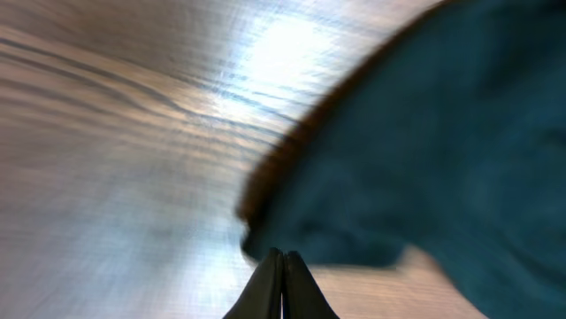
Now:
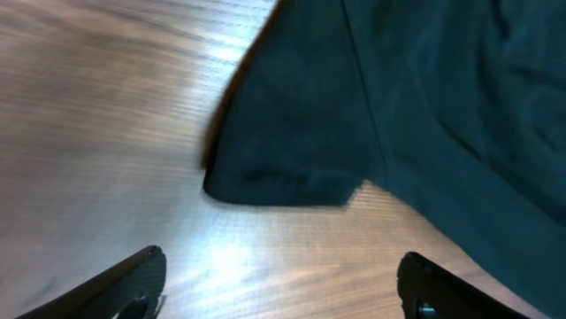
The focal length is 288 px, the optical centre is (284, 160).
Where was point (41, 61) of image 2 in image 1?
[147, 138]
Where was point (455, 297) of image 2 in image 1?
on the gripper
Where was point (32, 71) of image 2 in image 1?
[136, 148]
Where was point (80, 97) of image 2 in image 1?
[178, 177]
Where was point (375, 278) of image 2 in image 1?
out of view
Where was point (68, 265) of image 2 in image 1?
out of view
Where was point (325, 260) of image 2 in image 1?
out of view
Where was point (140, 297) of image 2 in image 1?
on the gripper
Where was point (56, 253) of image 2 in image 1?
out of view
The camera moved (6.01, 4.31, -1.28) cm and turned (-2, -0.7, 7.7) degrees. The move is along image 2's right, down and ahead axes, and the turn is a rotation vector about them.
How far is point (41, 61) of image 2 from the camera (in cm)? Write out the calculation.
Match in image 1: (147, 138)
Lens distortion: small
Corrected for the turn = (147, 138) rotated by (2, 0.7, -7.7) degrees = (149, 146)
Parallax in x = 149 − 41 = 108 px
Pixels from centre = 149 − 284 = -135 px
Depth = (focal length × move right − pixels from centre × move ahead) ÷ parallax = (288 × 6.01 − (-135) × (-1.28)) ÷ 108 = (1730.88 − 172.8) ÷ 108 = 1558.08 ÷ 108 = 14.4 cm
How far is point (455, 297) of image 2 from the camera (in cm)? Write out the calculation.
Match in image 1: it moves with the camera, so can't triangulate
Depth ≈ 6.6 cm
